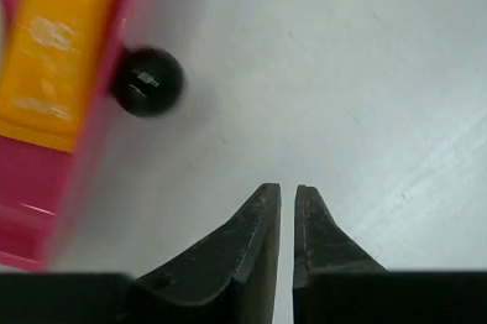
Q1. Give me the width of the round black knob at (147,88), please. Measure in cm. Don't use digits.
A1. three centimetres

